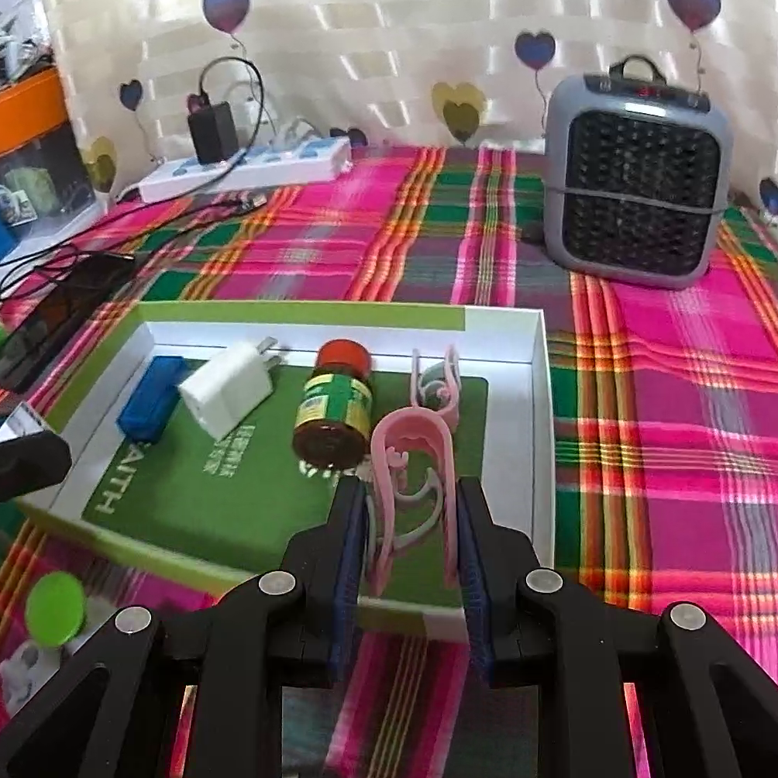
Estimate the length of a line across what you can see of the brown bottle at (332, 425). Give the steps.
Physical size ≈ 6.4 cm
Edges: (324, 477), (348, 339)
Size in the image = √((348 − 324)² + (477 − 339)²) = 140 px
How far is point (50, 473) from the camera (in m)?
0.12
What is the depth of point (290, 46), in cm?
43.6
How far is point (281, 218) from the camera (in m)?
0.39
